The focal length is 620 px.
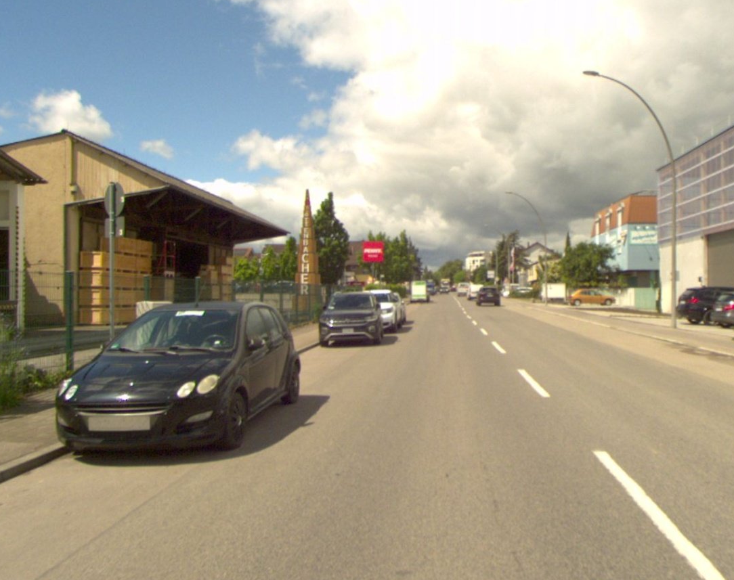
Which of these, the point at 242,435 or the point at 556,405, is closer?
the point at 242,435

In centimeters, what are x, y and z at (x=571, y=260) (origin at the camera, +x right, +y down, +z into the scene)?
(2235, -313, 6359)

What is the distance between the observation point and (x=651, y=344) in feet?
60.3

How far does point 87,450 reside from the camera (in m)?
5.72

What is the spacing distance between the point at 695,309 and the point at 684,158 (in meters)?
26.5

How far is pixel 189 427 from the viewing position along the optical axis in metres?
5.74

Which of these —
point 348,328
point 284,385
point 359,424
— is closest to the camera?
point 359,424

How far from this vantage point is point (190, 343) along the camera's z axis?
8058mm

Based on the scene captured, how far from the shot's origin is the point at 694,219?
43776 mm

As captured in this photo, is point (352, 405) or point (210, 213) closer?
point (352, 405)

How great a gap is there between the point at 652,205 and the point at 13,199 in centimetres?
5759

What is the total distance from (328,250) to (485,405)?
3882 cm

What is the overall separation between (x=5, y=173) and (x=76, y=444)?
56.4ft

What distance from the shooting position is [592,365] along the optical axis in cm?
1309

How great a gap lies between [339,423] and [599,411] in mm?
3539

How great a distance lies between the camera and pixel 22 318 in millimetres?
20580

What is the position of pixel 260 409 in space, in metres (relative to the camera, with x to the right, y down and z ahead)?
(-1.15, 1.37, 7.26)

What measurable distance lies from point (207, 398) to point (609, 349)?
1335 centimetres

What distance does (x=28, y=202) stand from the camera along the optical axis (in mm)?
24953

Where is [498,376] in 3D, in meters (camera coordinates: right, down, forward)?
(2.61, 1.68, 11.62)

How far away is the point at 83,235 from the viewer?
25.4 m

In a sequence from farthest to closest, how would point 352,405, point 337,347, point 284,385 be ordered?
point 337,347, point 352,405, point 284,385

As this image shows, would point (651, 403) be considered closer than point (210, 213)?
Yes
